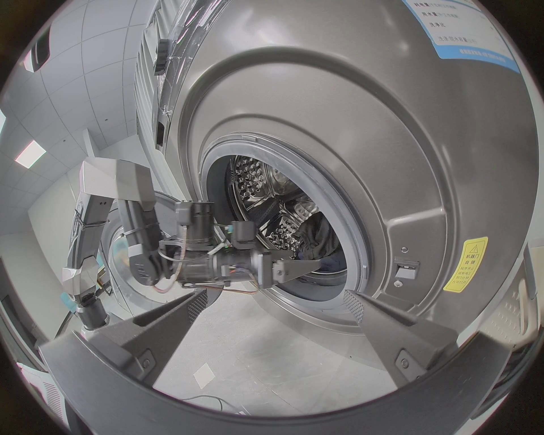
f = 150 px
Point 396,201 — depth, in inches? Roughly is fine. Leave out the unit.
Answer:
3
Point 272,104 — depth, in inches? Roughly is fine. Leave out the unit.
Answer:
4
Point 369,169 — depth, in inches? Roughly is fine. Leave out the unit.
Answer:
3
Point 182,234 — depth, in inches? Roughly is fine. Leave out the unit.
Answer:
7
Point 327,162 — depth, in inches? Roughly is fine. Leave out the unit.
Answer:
4
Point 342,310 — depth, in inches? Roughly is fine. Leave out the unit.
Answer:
8
